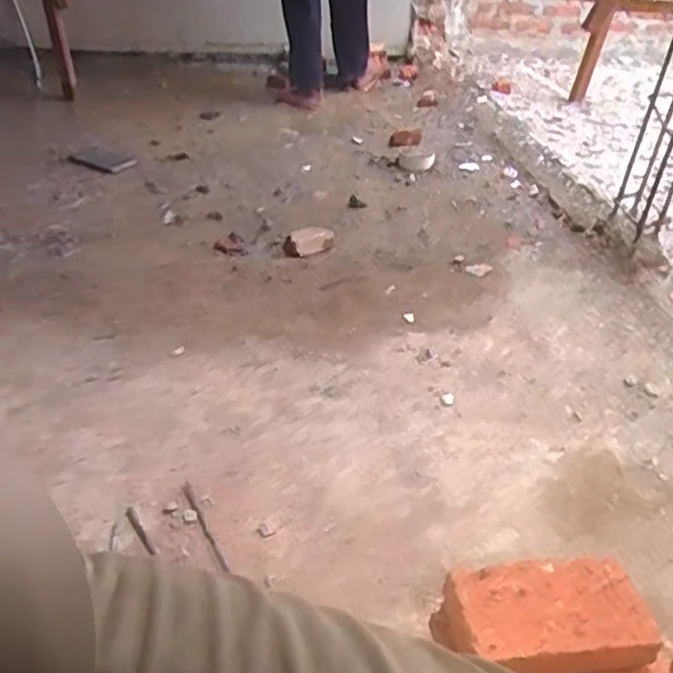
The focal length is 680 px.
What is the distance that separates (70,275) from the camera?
1.47 m

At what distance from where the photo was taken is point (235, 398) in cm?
121.4

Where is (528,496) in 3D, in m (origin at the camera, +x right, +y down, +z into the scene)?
(0.301, 0.250, 1.063)

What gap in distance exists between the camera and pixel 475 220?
1.81 metres

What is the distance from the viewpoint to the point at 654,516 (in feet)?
3.37

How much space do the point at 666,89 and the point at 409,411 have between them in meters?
0.92

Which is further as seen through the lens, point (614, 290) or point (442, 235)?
point (442, 235)

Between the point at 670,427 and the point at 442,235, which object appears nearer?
the point at 670,427

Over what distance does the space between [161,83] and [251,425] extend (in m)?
1.55

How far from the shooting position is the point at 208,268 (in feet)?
5.05

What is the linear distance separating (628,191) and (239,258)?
3.143ft

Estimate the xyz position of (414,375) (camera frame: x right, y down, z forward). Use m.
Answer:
(0.149, 0.074, 1.291)

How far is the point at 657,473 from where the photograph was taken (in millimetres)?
1101

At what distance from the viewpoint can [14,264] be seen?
4.954 feet

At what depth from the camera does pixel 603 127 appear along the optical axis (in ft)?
7.51

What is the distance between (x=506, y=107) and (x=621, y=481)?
1.79m

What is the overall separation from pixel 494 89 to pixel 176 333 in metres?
1.89

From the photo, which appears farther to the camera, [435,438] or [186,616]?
[435,438]

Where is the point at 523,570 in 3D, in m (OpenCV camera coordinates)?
(0.196, 0.245, 0.714)

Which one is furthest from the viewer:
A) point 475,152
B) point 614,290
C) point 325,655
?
point 475,152

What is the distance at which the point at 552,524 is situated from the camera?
101.6 cm

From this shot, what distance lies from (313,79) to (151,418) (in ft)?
5.38

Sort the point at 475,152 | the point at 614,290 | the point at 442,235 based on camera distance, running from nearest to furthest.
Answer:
the point at 614,290
the point at 442,235
the point at 475,152
